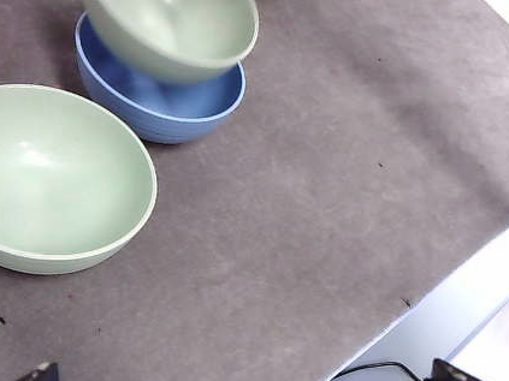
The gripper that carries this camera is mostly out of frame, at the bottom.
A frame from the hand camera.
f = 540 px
jaw tips to the held bowl @ 170,23 forward along the gripper's pointing direction	410 mm
the held bowl @ 170,23 L/R of the jaws	left
the blue bowl @ 195,100 position wrt fingertips	44 mm left, 43 mm up, 396 mm forward
Wrist-cam up/down from the gripper axis toward the held bowl @ 170,23	up
